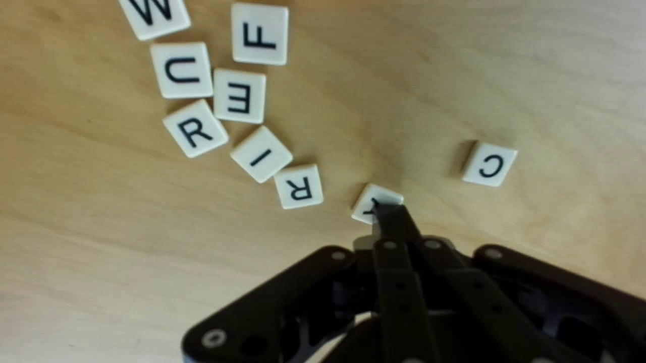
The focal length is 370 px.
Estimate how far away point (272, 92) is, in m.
0.141
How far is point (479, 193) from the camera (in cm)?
17.4
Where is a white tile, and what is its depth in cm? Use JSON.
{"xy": [259, 20], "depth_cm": 12.4}
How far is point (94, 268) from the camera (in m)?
0.180
